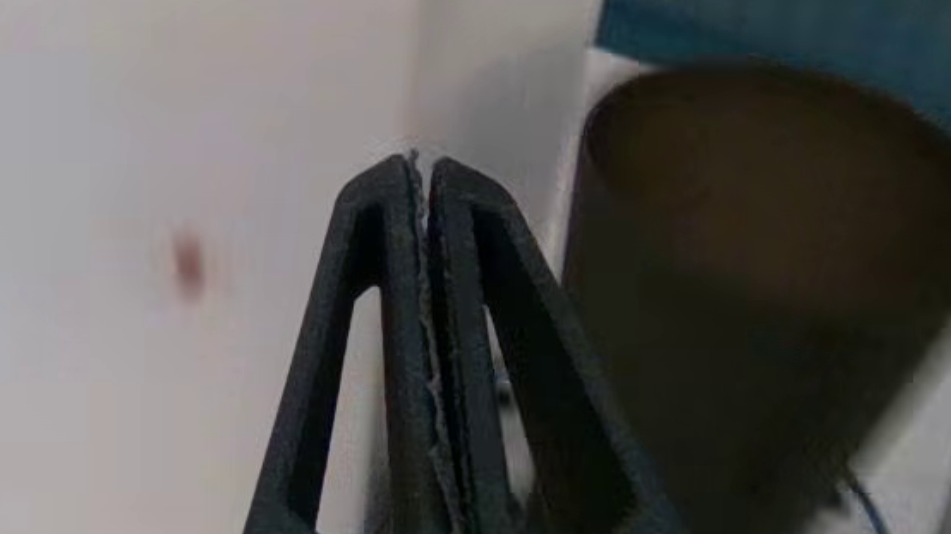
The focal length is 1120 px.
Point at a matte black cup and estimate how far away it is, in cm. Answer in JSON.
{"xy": [785, 217], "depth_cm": 23.8}
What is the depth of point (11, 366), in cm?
24.6
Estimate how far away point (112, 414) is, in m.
0.248
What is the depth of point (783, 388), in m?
0.197
